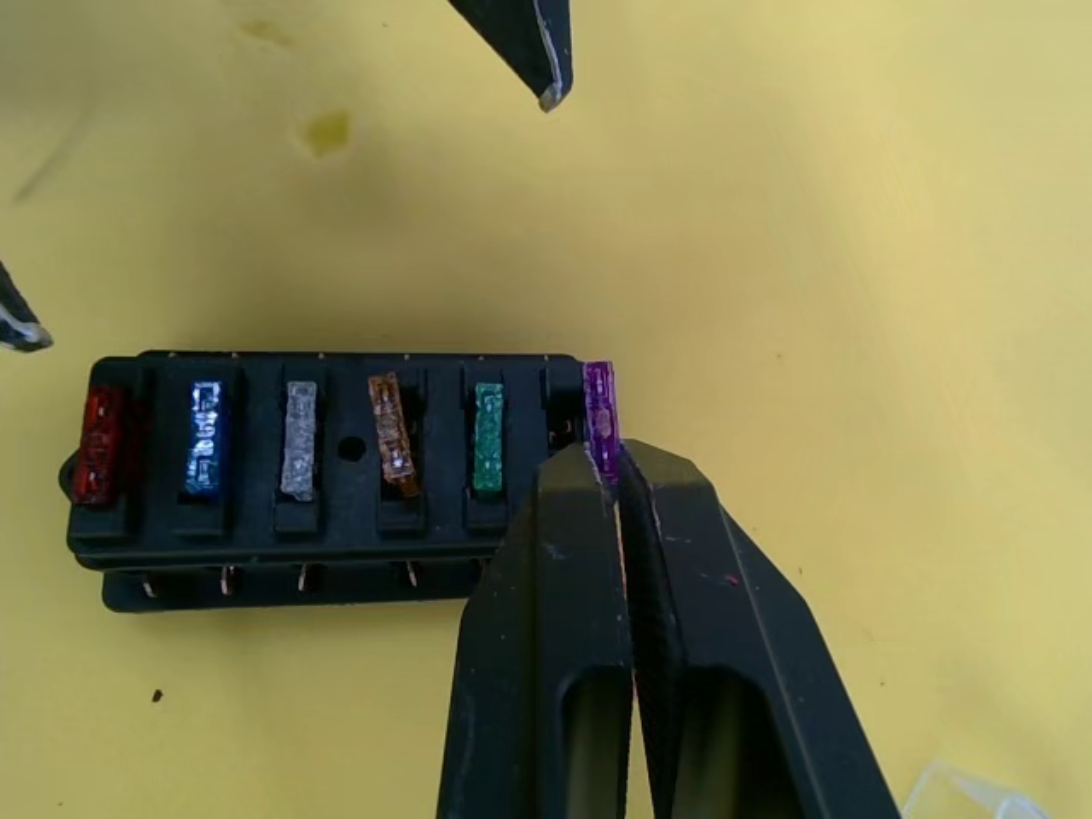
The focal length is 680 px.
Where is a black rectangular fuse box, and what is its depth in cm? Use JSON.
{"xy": [244, 545], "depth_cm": 11.2}
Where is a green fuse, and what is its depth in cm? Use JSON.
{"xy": [490, 393], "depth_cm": 12.1}
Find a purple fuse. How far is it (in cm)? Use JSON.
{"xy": [601, 405], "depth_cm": 11.9}
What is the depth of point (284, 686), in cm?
12.6
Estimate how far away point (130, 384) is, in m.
0.116
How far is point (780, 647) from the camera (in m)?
0.063
